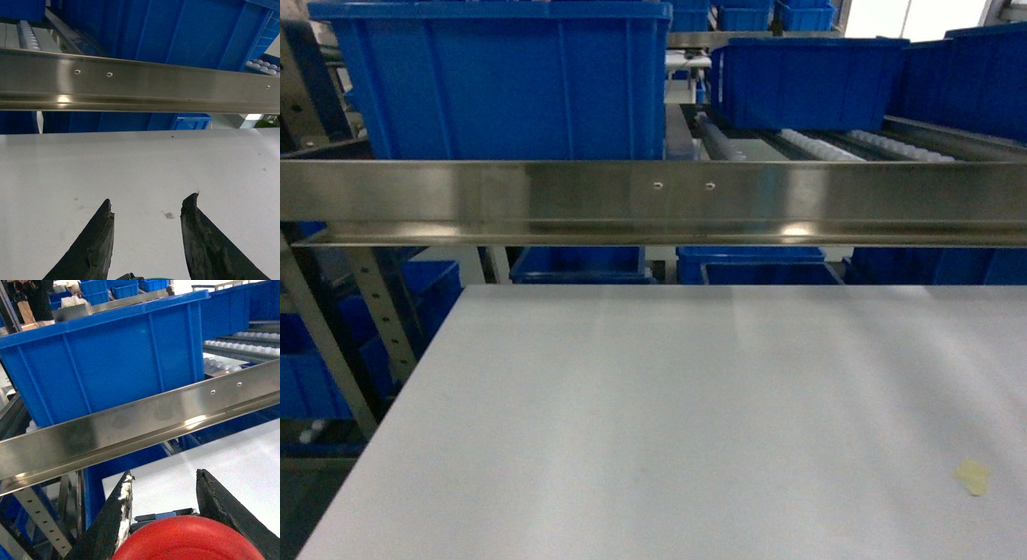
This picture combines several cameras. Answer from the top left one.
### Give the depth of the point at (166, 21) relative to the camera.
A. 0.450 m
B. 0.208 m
A

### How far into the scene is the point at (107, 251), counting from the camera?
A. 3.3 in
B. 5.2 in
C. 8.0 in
A

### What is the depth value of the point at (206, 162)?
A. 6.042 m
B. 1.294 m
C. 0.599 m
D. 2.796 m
C

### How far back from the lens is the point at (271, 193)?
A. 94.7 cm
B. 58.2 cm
B

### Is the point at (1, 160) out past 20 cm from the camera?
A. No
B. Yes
B

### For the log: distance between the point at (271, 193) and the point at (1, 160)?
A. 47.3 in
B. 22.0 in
B

